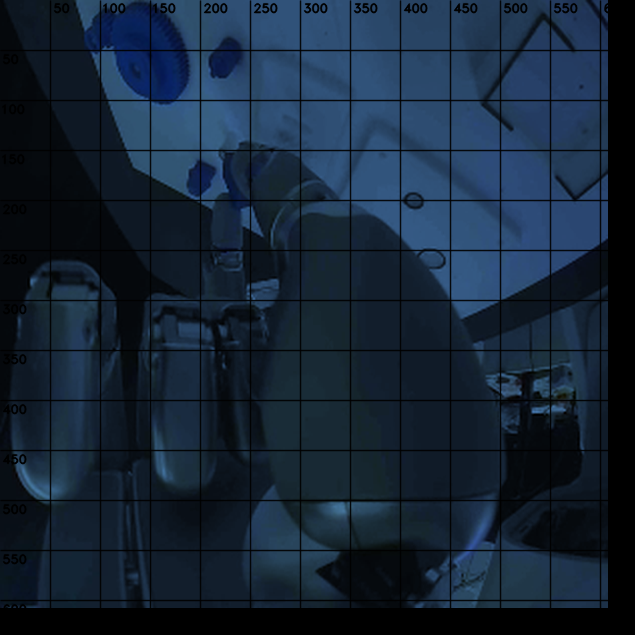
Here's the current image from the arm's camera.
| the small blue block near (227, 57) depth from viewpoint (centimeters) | 11.6 |
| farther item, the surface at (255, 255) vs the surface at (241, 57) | surface at (255, 255) |
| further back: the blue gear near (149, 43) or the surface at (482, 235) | surface at (482, 235) |
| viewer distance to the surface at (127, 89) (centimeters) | 16.4 |
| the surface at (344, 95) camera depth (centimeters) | 12.2 |
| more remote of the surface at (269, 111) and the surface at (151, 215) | surface at (151, 215) |
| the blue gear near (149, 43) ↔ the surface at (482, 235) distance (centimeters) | 23.3 |
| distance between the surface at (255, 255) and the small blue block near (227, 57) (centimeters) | 22.2 |
